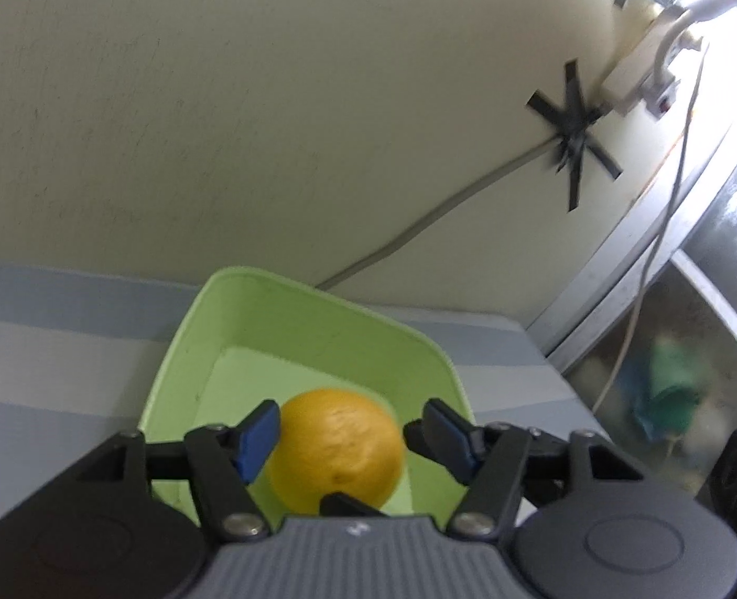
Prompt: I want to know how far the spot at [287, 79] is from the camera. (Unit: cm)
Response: approx. 21.3 centimeters

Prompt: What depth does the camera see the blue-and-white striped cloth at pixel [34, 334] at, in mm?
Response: approx. 157 millimeters

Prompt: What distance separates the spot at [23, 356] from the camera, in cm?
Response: approx. 14.3 centimeters

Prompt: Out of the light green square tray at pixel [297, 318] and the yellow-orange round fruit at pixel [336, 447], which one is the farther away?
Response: the light green square tray

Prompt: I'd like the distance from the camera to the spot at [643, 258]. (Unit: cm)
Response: approx. 51.6 centimeters

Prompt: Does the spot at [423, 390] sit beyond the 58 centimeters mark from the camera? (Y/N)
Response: N

